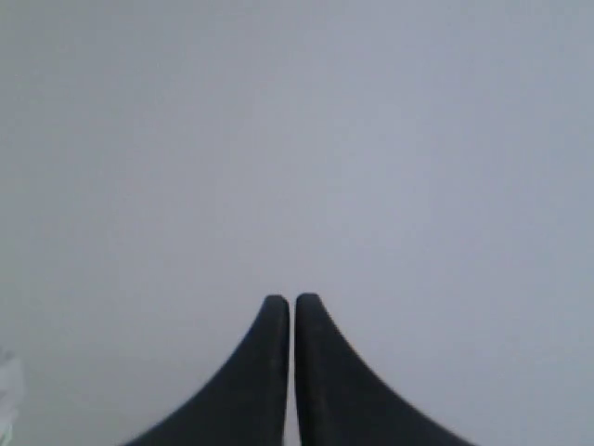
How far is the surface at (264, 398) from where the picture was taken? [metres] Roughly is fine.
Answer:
That's 0.07 m.
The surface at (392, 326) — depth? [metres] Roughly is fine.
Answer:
It's roughly 0.43 m from the lens.
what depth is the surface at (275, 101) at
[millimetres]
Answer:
Its depth is about 415 mm.
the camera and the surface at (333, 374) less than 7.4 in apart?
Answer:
yes
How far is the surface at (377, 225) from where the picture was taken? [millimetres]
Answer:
It's 427 mm away.
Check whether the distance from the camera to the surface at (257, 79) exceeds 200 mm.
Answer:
yes
